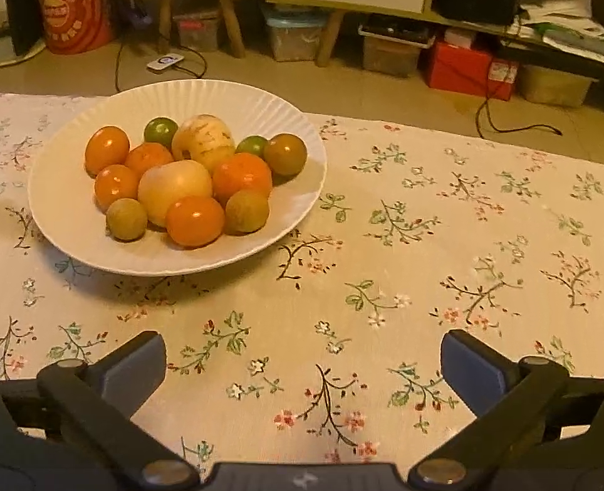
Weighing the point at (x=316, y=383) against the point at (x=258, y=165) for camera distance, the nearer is the point at (x=316, y=383).
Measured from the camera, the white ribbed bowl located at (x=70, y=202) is 28.9 cm away.
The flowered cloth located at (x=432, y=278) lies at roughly 29.0 cm from the camera.
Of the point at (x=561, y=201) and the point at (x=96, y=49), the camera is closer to the point at (x=561, y=201).
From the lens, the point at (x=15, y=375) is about 23.1 cm away.
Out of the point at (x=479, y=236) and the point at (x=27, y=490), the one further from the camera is the point at (x=479, y=236).
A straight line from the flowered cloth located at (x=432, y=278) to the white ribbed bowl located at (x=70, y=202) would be 24.6 cm long.
